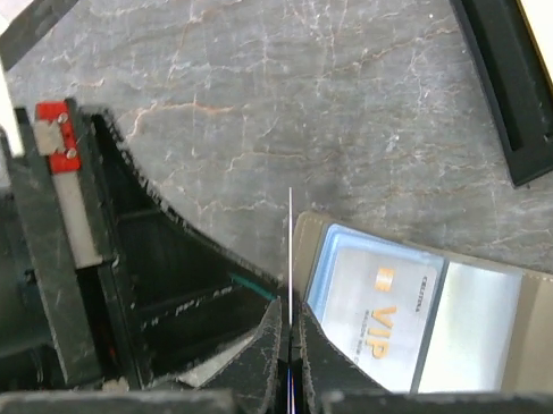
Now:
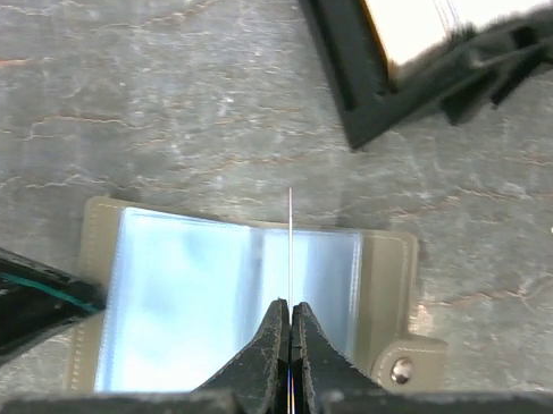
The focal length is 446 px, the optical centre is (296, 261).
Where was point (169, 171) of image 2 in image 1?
[339, 200]
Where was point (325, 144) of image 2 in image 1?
[487, 178]
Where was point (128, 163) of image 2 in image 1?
[305, 192]
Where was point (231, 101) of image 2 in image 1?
[398, 138]
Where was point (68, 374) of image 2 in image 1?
hidden
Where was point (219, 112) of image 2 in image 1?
[387, 149]
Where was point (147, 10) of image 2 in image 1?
[329, 62]
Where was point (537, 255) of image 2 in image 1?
out of view
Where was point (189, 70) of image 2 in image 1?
[362, 112]
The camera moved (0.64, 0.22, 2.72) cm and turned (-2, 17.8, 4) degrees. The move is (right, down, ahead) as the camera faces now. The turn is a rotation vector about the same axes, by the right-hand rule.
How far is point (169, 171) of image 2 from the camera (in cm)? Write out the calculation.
In image 1: (339, 200)
Lens distortion: small
Corrected for the turn = (339, 200) rotated by (2, -17.8, -4) degrees = (194, 185)
Parallax in x = 194 - 169 = 25 px
Pixels from centre = 194 - 296 = -102 px
Depth = (focal length * move right - pixels from centre * move ahead) / parallax = (446 * 0.64 - (-102) * 2.72) / 25 = (285.44 - (-277.44)) / 25 = 562.88 / 25 = 22.5 cm
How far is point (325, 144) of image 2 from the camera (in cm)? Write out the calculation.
In image 1: (487, 178)
Lens distortion: small
Corrected for the turn = (487, 178) rotated by (2, -17.8, -4) degrees = (333, 161)
Parallax in y = 161 - 144 = 17 px
Pixels from centre = 161 - 261 = -100 px
Depth = (focal length * move down - pixels from centre * move ahead) / parallax = (446 * 0.22 - (-100) * 2.72) / 17 = (98.12 - (-272)) / 17 = 370.12 / 17 = 21.8 cm
